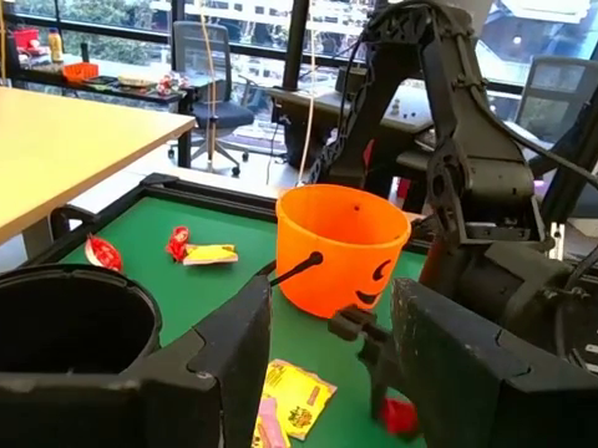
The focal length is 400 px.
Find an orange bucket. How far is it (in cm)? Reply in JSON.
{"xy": [343, 223], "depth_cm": 61.7}
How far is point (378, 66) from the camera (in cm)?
51.0
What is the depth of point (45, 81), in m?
2.005
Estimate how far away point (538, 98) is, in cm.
256.8
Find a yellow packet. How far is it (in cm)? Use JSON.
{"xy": [300, 392], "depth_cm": 42.6}
